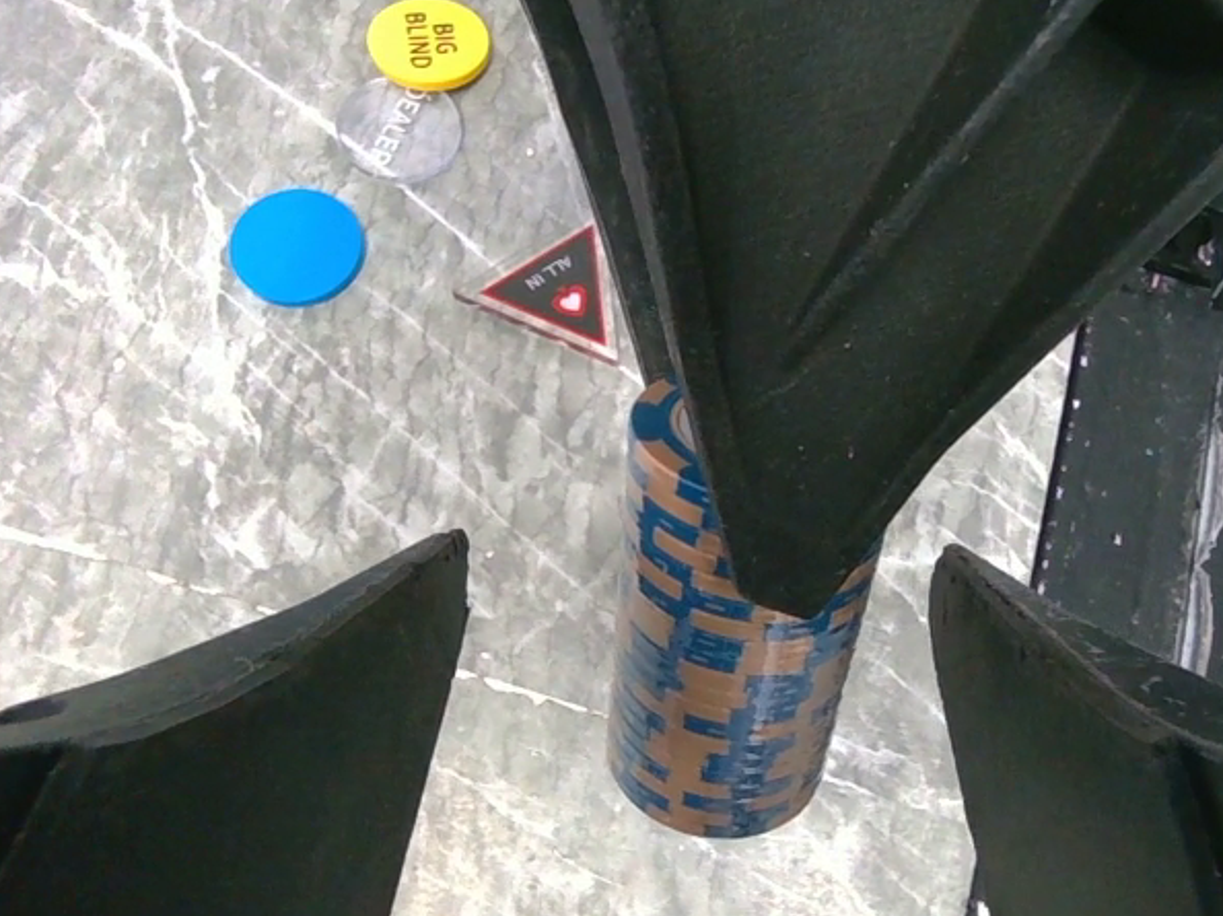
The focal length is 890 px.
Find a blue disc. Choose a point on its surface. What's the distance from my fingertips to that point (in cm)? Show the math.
Where the fingertips would meet: at (696, 559), depth ≈ 14.9 cm
Blue disc: at (295, 252), depth ≈ 35.0 cm
Forward = object depth − fingertip depth = 35.0 − 14.9 = 20.1 cm
Right of the fingertips ≈ -16.7 cm
Down from the fingertips ≈ -9.8 cm
Total distance = √(forward² + right² + down²) = √(20.1² + (-16.7)² + (-9.8)²) = 27.9 cm
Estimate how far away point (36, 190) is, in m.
0.347
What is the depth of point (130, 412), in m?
0.328
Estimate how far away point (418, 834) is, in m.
0.301
